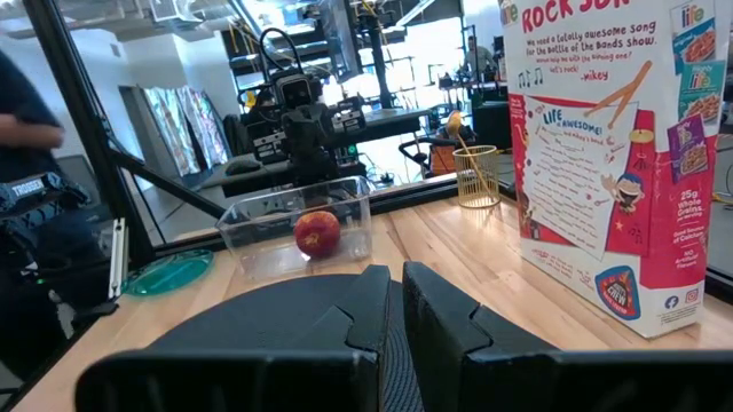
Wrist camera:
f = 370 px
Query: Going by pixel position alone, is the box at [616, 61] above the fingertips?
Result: yes
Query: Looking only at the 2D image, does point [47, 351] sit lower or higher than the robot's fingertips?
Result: lower
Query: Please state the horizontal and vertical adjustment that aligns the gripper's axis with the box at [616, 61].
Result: right 18.3 cm and up 6.2 cm
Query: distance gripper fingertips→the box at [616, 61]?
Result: 28.3 cm
